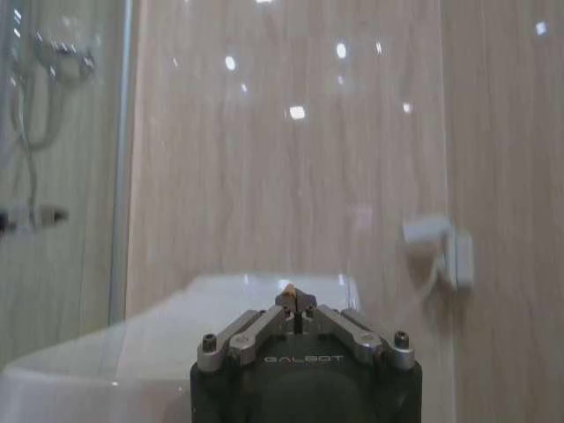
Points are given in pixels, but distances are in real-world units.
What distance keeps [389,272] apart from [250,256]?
0.418 m

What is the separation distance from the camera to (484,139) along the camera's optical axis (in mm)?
592

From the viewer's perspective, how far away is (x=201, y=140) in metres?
0.986

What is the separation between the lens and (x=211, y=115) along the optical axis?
0.990 meters

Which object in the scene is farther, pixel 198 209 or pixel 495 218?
pixel 198 209

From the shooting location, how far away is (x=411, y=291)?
2.586ft

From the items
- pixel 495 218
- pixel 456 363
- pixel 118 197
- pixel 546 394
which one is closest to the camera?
pixel 546 394

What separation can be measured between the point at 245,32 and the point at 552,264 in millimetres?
963

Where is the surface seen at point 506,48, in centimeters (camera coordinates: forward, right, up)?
(50.8, 40.0, 22.7)

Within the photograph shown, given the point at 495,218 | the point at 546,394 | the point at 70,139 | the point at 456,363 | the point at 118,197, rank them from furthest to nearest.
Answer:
the point at 118,197
the point at 70,139
the point at 456,363
the point at 495,218
the point at 546,394

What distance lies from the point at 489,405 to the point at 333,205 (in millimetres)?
513

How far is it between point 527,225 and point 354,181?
47.8 centimetres

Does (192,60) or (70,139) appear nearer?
(70,139)

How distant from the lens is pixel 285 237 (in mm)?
891

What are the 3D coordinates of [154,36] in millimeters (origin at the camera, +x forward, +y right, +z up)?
(1075, -496, 514)

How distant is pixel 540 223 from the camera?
1.340ft

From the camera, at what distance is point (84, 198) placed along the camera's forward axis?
81.4 centimetres

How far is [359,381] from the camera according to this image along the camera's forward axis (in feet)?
0.357

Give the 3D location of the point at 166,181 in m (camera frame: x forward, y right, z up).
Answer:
(0.991, -0.411, 0.090)

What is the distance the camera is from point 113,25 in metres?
1.064

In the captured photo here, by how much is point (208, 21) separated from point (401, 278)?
3.062 feet

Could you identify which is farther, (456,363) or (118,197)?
(118,197)

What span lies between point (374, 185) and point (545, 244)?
0.487 m
